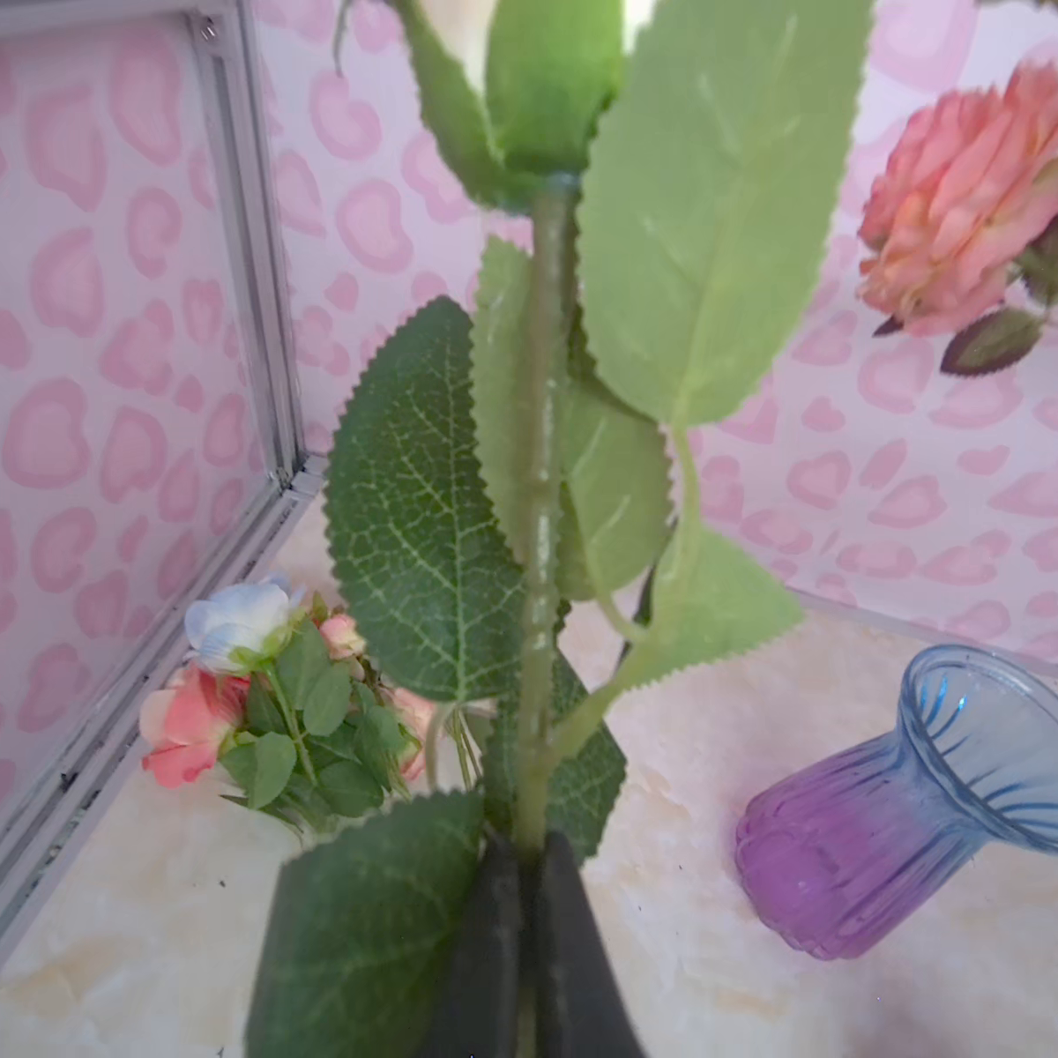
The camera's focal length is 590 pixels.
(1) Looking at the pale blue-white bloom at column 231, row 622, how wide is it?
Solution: about 46 mm
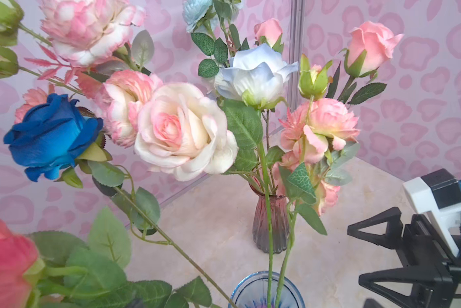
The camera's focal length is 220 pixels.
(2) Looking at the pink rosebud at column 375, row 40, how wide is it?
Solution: about 50 mm
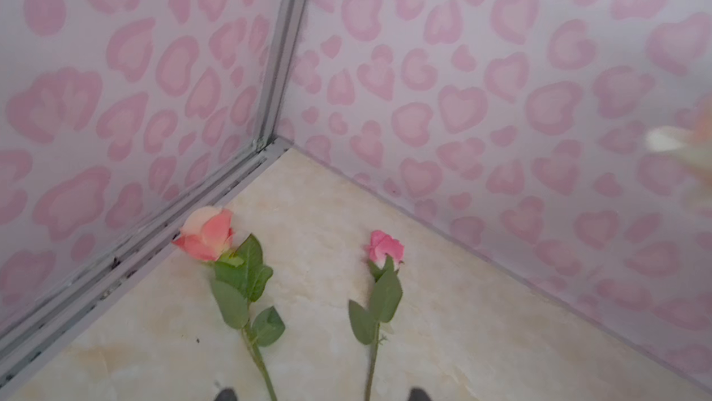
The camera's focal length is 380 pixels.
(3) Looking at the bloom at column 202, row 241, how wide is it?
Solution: about 58 mm
